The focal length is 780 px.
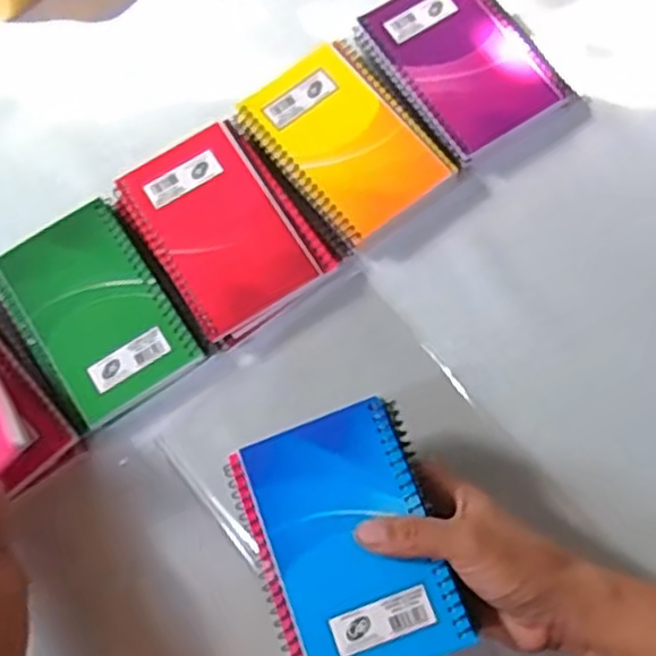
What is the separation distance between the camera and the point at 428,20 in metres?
0.54

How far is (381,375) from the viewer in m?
0.49

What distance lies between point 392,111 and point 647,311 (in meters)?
0.21

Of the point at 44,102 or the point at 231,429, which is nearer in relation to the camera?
the point at 231,429

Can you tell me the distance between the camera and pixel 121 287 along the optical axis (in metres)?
0.49

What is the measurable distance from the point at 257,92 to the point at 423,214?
0.455 feet

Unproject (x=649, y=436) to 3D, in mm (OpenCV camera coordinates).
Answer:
(198, 67, 480)

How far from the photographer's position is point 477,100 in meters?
0.52

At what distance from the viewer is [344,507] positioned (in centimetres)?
40.0

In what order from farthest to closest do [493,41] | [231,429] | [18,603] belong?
[493,41]
[231,429]
[18,603]

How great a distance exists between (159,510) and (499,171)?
31.4 cm

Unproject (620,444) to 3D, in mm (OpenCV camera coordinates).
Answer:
(180, 72, 480)

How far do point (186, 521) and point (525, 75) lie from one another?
1.193ft

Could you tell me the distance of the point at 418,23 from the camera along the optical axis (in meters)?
0.54

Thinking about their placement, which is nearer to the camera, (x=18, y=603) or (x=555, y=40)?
(x=18, y=603)

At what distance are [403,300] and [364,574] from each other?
0.602ft

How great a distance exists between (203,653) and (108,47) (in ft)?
1.37

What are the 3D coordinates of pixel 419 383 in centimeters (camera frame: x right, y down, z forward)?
(5.8, 3.5, 48.8)

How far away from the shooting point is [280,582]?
39.5 centimetres

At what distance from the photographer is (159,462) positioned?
18.77 inches

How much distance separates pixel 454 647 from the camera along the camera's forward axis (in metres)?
0.37

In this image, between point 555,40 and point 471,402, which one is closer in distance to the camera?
point 471,402

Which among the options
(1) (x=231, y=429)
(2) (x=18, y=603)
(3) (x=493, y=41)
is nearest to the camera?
(2) (x=18, y=603)
